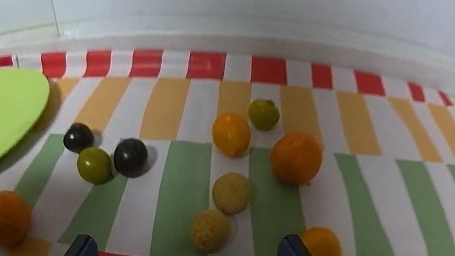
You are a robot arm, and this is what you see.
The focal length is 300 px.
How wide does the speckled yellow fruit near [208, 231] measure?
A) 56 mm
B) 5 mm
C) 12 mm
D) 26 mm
D)

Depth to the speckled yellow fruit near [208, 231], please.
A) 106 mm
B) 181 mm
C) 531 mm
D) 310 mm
B)

